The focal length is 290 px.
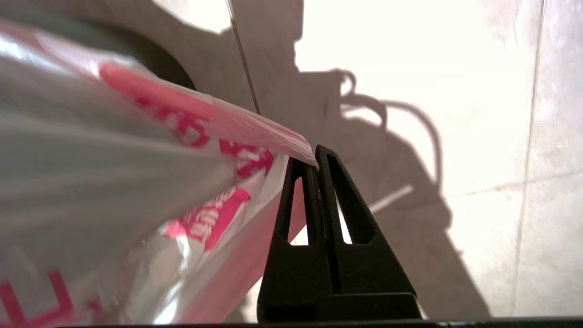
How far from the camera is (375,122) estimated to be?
338 mm

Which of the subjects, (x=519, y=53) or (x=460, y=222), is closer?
(x=519, y=53)

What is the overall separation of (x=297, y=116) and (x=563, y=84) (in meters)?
0.299

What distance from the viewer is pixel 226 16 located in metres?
0.292

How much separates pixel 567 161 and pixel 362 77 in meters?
0.284

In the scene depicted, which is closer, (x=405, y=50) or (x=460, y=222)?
(x=405, y=50)

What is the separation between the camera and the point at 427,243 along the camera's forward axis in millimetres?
405

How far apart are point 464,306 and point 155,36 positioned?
22.18 inches

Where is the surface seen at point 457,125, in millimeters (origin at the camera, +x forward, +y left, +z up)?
(341, -192, 45)

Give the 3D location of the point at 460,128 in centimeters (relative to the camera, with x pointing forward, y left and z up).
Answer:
(34.2, -19.7, 4.2)

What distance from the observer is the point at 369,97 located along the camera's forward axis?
32.6cm

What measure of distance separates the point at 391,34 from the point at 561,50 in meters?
0.186

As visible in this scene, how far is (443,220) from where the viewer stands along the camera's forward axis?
15.37 inches

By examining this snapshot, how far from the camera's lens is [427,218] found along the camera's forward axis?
1.275 feet

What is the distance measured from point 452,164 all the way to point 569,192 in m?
0.168

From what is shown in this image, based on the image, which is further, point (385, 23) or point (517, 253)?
point (517, 253)

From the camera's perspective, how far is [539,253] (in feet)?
1.364

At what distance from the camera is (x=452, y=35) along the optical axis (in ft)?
0.994

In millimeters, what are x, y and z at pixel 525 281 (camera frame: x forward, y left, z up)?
(436, -350, -177)

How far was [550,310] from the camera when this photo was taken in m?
0.459

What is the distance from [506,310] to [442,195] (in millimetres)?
254
